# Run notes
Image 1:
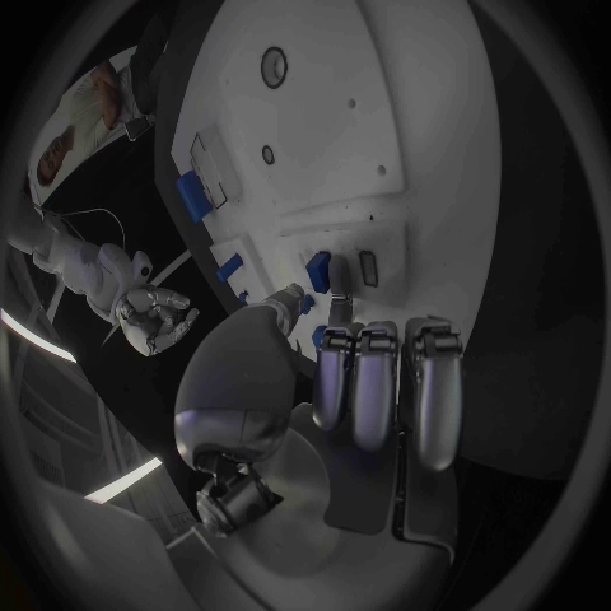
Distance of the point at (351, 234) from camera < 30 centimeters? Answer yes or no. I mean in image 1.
yes
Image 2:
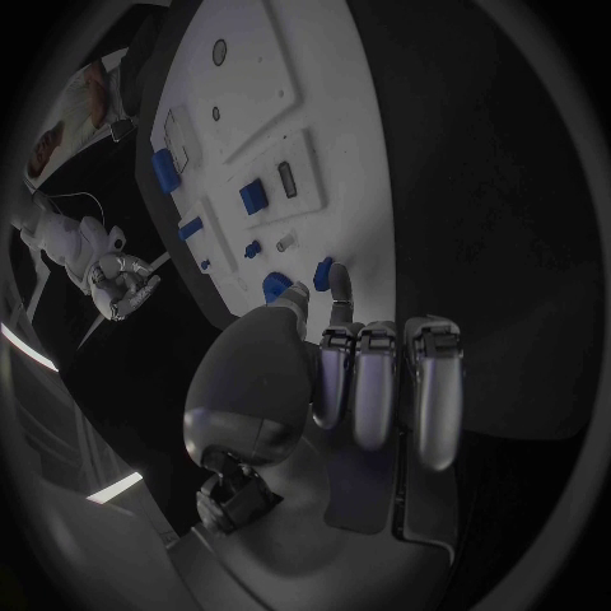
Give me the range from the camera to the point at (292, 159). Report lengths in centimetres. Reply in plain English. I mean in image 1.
10.2 centimeters or so.
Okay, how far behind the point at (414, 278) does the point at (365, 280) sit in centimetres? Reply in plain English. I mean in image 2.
2.3 centimeters behind.
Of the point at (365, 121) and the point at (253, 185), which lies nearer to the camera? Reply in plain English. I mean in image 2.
The point at (365, 121) sits closer.
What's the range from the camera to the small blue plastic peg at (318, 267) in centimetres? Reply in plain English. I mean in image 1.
Approximately 12.8 centimeters.
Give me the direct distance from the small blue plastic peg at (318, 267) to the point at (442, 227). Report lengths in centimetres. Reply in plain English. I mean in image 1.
About 8.6 centimeters.
